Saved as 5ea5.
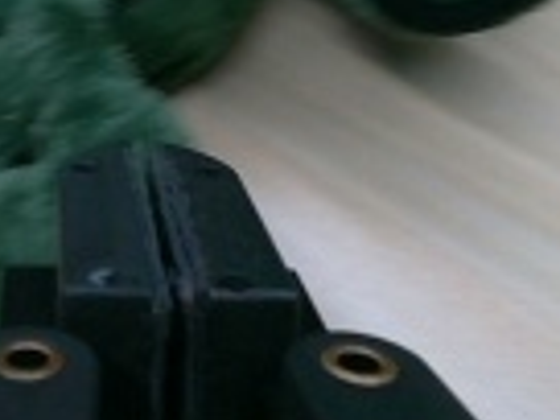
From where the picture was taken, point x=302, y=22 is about 24.0 cm away.
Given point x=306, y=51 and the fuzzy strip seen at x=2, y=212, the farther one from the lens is point x=306, y=51.
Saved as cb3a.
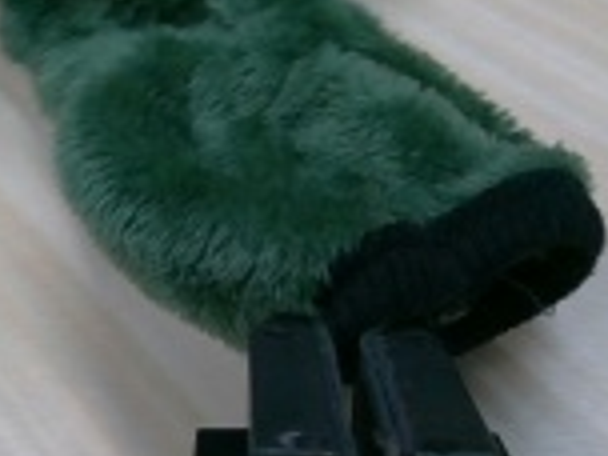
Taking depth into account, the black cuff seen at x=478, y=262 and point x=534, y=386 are 4.7 cm apart.
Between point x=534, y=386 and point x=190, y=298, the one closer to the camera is point x=190, y=298.
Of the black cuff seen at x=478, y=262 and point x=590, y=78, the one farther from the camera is point x=590, y=78.
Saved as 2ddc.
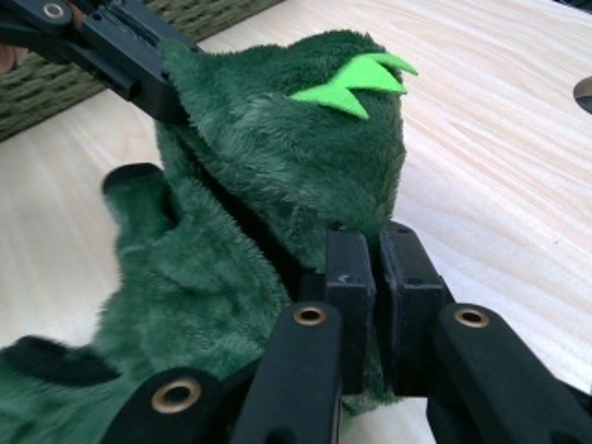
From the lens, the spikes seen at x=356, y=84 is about 9.7 cm away.
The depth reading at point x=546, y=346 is 17.9 cm.
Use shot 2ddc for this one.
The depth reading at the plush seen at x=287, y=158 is 9.6 cm.
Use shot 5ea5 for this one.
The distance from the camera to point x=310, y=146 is 21.7 cm.
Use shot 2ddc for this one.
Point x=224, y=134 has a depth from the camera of 10.0 cm.
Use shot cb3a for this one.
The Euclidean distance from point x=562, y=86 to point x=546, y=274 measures 7.1 cm.
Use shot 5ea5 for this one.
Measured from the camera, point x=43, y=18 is 18.0 cm away.
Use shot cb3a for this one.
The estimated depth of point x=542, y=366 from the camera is 13.7 cm.
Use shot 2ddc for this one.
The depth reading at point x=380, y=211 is 10.4 cm.
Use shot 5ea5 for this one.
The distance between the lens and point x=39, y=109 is 17.6 cm.
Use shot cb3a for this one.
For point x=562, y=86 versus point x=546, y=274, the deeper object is point x=562, y=86.
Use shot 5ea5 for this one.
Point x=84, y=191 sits 9.2 cm from the camera.
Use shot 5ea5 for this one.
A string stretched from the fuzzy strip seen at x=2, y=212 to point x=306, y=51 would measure 10.5 cm.
